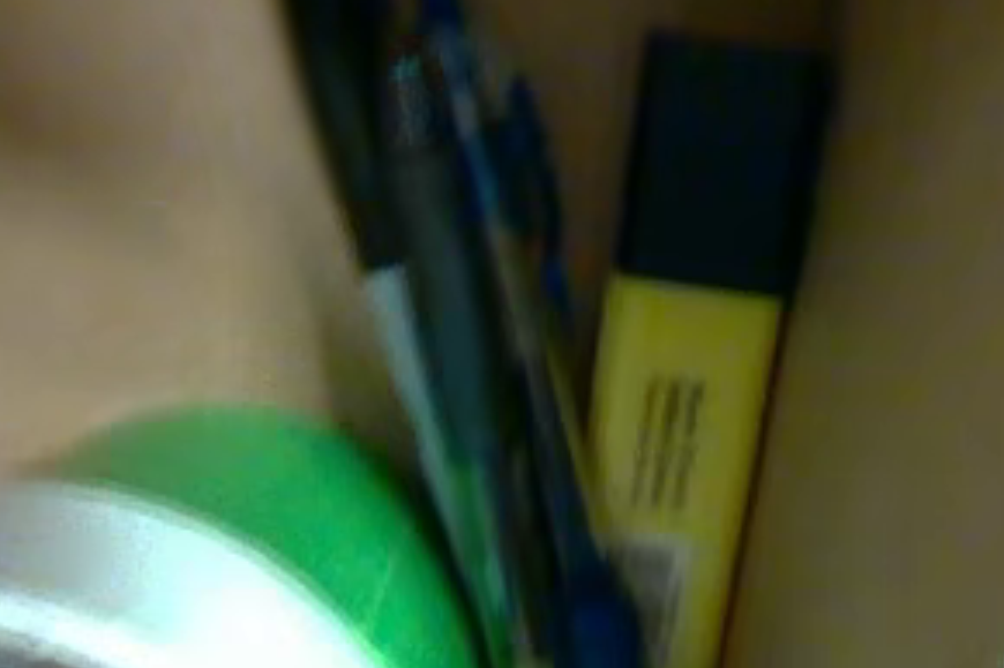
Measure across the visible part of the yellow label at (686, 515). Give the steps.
Real size ≈ 2.3 cm
Opposite edges: (600, 501), (743, 525)
Size in the image = √((743 - 600)² + (525 - 501)²) = 145 px
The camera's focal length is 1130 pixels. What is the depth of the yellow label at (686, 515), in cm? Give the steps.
Distance = focal length × real size / size in the image = 1130 × 2.3 / 145 = 17.9 cm
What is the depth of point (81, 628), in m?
0.11
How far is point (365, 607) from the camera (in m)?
0.14
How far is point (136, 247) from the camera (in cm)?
17.0
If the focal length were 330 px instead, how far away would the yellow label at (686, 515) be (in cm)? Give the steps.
Distance = focal length × real size / size in the image = 330 × 2.3 / 145 = 5.2 cm
